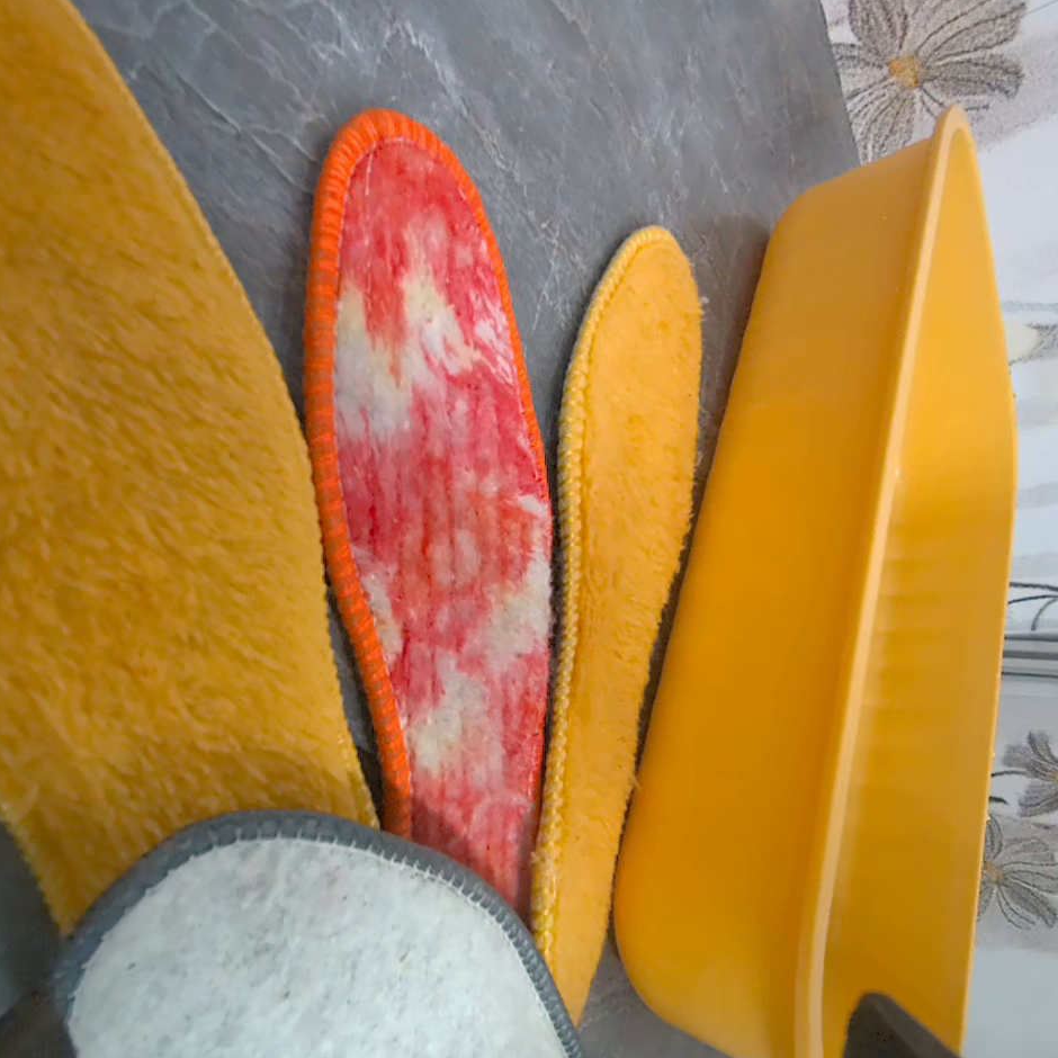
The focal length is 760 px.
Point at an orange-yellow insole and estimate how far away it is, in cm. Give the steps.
Pixel: (622, 549)
Opposite edges: (593, 978), (642, 230)
Apparent span = sqrt((642 - 593)^2 + (978 - 230)^2) = 750 px
Physical span: about 21.7 cm
Depth = focal length * physical span / apparent span = 760 * 21.7 / 750 = 22.0 cm
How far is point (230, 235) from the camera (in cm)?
14.0
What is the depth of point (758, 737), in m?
0.22
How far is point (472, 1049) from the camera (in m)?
0.16
